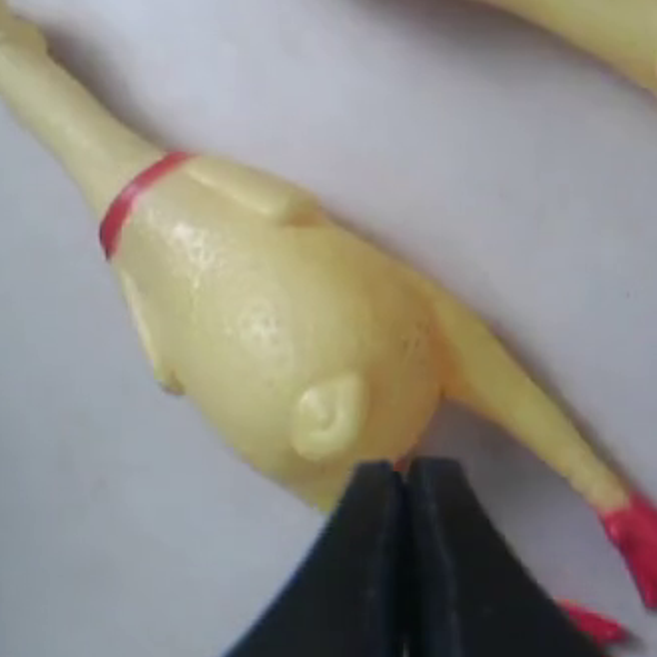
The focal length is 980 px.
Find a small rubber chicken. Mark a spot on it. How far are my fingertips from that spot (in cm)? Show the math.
Where the fingertips would meet: pixel (402, 530), depth ≈ 12.0 cm
Small rubber chicken: pixel (310, 342), depth ≈ 27.3 cm
Forward = object depth − fingertip depth = 27.3 − 12.0 = 15.3 cm
Right of the fingertips ≈ -2.6 cm
Down from the fingertips ≈ -1.2 cm
Distance = √(forward² + right² + down²) = √(15.3² + (-2.6)² + (-1.2)²) = 15.6 cm
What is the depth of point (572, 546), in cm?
32.5
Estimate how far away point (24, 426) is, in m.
0.393
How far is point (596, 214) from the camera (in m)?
0.329
